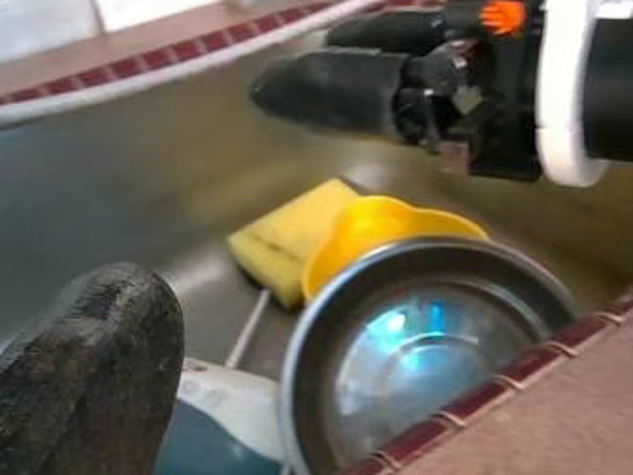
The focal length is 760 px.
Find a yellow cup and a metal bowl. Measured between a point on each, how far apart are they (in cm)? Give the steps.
Yellow cup: pixel (377, 221), depth ~ 45.5 cm
Metal bowl: pixel (419, 321), depth ~ 36.3 cm
Gap in the image plane ~ 5.4 cm
Depth gap = 45.5 - 36.3 = 9.2 cm
Total distance = sqrt(gap in the image plane**2 + depth gap**2) = sqrt(5.4**2 + 9.2**2) = 10.7 cm
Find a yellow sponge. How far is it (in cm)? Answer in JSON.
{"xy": [279, 240], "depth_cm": 49.6}
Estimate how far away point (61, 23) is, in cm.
47.7
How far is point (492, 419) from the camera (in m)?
0.187
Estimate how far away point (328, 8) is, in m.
0.478
